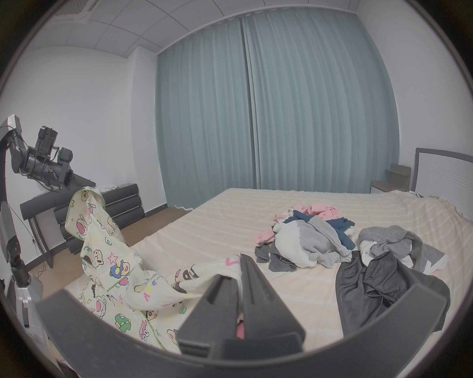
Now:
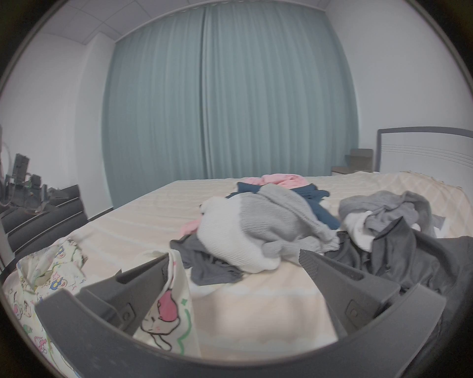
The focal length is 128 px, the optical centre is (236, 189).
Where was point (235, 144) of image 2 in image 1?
[282, 157]
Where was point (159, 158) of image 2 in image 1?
[212, 165]
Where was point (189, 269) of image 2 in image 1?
[268, 263]
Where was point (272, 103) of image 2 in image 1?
[317, 119]
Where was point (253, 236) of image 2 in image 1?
[305, 249]
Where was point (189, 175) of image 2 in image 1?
[239, 182]
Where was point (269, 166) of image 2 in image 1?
[313, 178]
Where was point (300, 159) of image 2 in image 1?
[342, 173]
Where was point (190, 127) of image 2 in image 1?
[242, 140]
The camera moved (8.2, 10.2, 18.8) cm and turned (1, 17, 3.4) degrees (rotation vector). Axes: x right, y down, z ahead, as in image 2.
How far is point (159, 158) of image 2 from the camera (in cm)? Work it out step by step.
In image 1: (212, 165)
Lens distortion: too large to triangulate
Depth by eye ≈ 126.9 cm
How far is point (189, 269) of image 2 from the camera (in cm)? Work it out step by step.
In image 1: (268, 263)
Lens distortion: too large to triangulate
Depth by eye ≈ 19.2 cm
